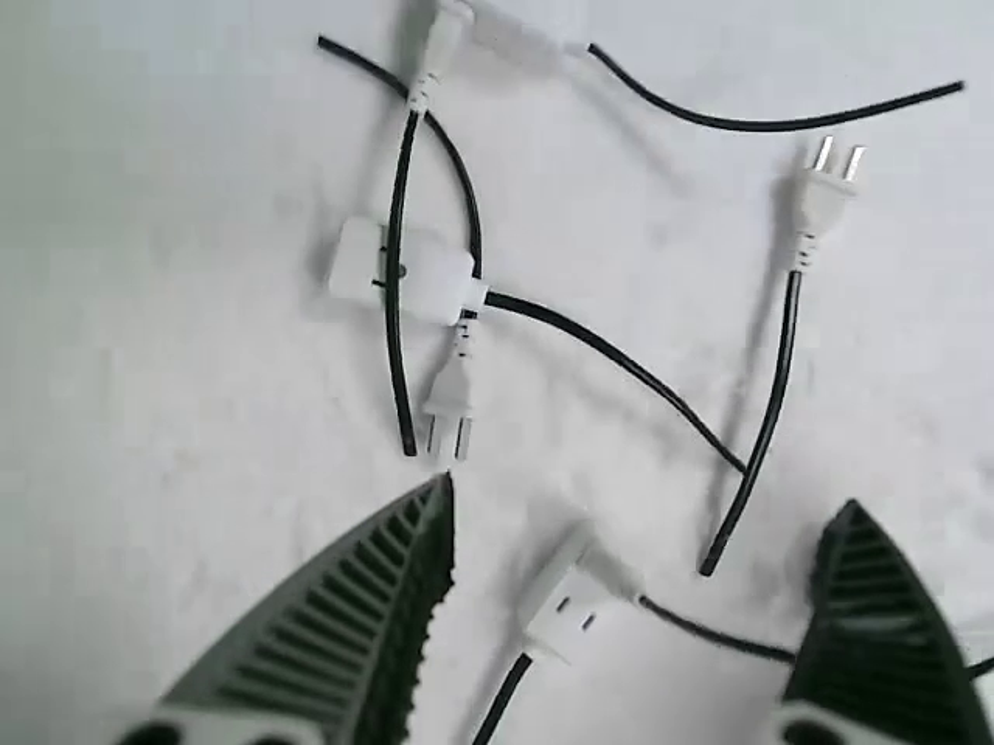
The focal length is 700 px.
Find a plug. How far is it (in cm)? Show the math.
Pixel: (827, 190)
Endpoints: (800, 271), (835, 166)
Apparent span = √((835 − 800)² + (271 − 166)²) = 111 px
Physical span ≈ 3.9 cm
Depth = focal length × physical span ÷ apparent span = 700 × 3.9 ÷ 111 = 24.6 cm
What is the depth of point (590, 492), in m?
0.27
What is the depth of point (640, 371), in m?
0.26
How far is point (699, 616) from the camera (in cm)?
28.1
